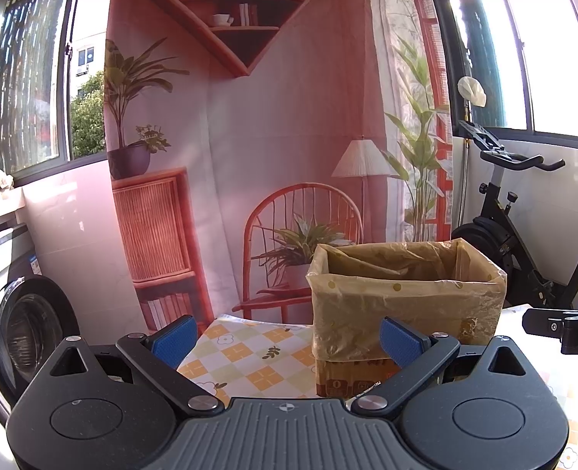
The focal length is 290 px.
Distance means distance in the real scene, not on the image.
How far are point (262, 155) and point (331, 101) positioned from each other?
0.276 m

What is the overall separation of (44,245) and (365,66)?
1.376m

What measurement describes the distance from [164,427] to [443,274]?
1.900 feet

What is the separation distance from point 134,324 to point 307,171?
0.932 meters

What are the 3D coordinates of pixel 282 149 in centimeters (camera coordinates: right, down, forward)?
(-1.7, -24.0, 78.6)

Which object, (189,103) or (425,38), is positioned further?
(425,38)

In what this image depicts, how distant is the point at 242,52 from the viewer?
2.211 ft

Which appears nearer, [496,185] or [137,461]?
[137,461]

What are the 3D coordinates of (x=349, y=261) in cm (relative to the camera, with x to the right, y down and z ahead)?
(11.9, 5.2, 55.6)

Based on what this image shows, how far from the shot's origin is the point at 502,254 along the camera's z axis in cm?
105.4

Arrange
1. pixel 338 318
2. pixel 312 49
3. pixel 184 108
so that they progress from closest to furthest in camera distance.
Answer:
pixel 338 318 < pixel 184 108 < pixel 312 49

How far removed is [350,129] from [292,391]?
2.447 ft

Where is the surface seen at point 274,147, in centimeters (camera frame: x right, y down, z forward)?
(-4.1, -24.4, 77.5)

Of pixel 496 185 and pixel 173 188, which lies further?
pixel 496 185

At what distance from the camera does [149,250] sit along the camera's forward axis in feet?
2.314

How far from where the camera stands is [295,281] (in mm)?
900

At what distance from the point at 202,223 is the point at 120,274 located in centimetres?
53.6

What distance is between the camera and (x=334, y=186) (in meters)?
0.873

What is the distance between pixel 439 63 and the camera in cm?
91.7

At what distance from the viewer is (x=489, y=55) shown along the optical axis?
121.8 centimetres

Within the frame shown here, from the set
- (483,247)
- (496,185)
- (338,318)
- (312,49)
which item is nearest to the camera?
(338,318)

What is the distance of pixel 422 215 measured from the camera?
1045mm

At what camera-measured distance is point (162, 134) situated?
0.654 meters
